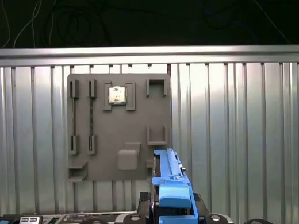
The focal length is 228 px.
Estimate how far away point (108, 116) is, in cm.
45.6
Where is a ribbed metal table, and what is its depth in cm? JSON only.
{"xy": [261, 135], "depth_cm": 47.5}
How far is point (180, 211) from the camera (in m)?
0.121
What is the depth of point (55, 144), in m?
0.462
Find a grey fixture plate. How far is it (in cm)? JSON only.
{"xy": [120, 125], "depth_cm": 45.8}
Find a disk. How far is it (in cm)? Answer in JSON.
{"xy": [170, 188], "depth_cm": 12.7}
